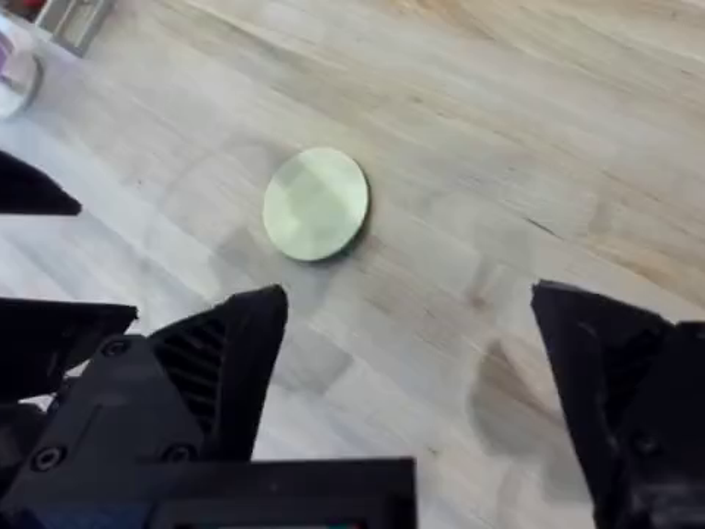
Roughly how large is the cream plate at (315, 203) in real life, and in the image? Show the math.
Real span ≈ 11.6 cm
Opposite edges: (290, 257), (343, 152)
Apparent span = √((343 - 290)² + (257 - 152)²) = 118 px
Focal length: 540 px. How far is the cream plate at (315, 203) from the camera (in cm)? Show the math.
Distance from the camera = focal length · real span / apparent span = 540 · 11.6 / 118 = 53.1 cm
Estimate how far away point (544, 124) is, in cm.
47.8
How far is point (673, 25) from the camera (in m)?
0.459
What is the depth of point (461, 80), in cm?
51.4
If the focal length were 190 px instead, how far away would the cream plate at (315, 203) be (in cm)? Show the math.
Distance from the camera = focal length · real span / apparent span = 190 · 11.6 / 118 = 18.7 cm
